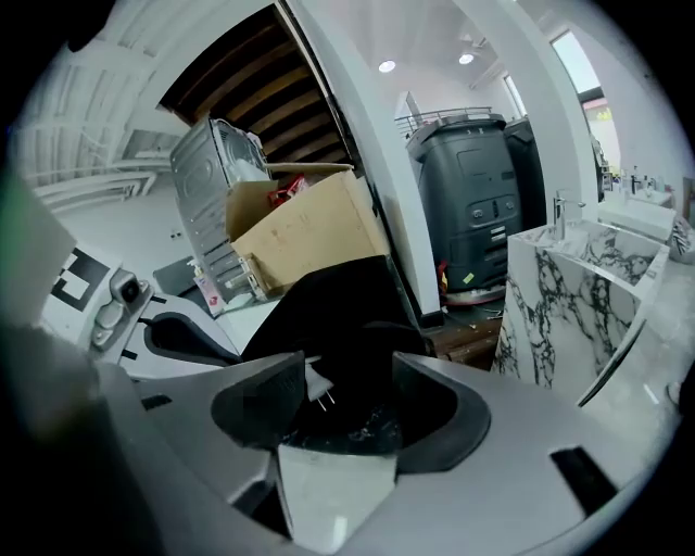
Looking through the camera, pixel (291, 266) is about 58.4 cm away.
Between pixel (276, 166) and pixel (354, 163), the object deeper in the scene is pixel (354, 163).
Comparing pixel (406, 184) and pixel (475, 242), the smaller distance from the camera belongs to pixel (406, 184).
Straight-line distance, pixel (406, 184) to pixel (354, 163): 182.2 cm.
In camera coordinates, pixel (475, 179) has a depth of 62.2 cm.
